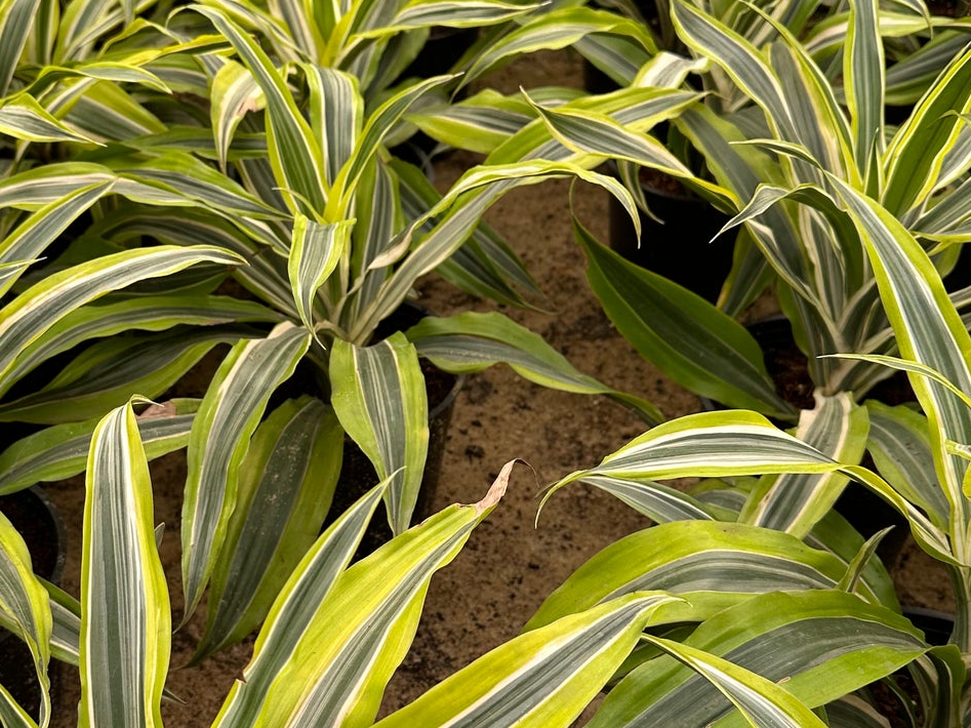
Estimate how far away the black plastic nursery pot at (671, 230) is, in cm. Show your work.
Opposite edges: (610, 200), (731, 263)
Real size ≈ 17.0 cm
Apparent size = √((731 − 610)² + (263 − 200)²) = 136 px
Focal length ≈ 1360 px
Depth = focal length × real size ÷ apparent size = 1360 × 17.0 ÷ 136 = 170.0 cm
